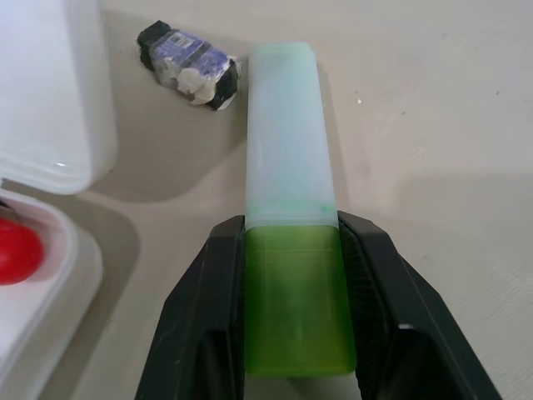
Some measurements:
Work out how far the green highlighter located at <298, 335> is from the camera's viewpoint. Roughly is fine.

It's about 3in away.

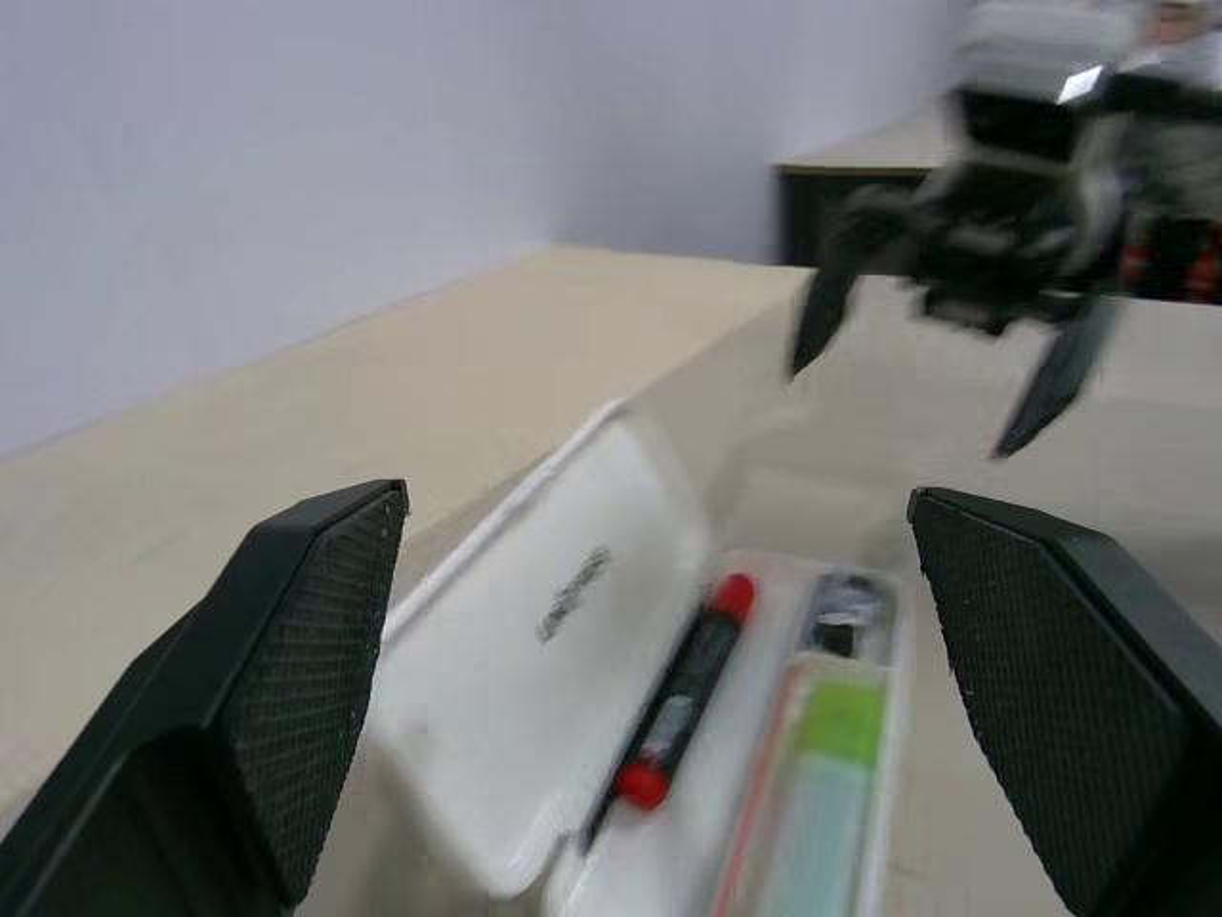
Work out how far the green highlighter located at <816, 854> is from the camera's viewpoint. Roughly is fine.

It's about 9in away.

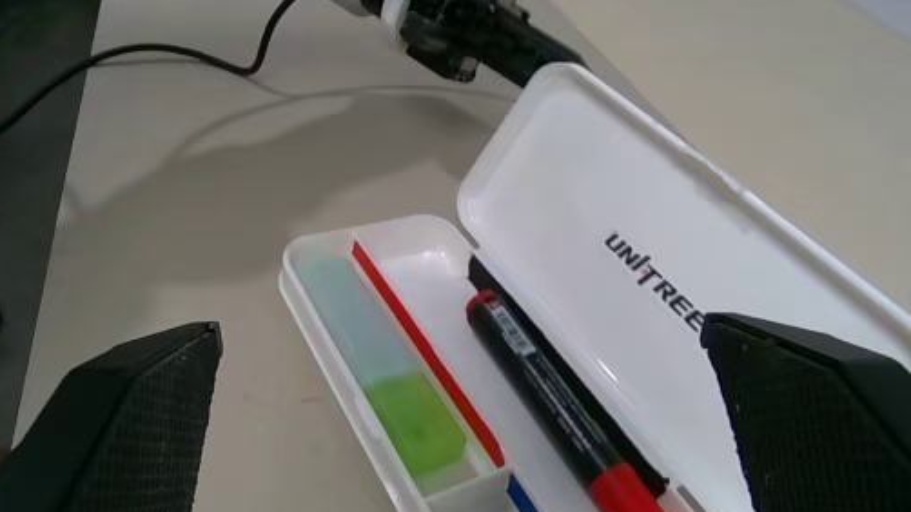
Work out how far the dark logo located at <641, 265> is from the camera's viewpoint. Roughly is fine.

It's about 11in away.

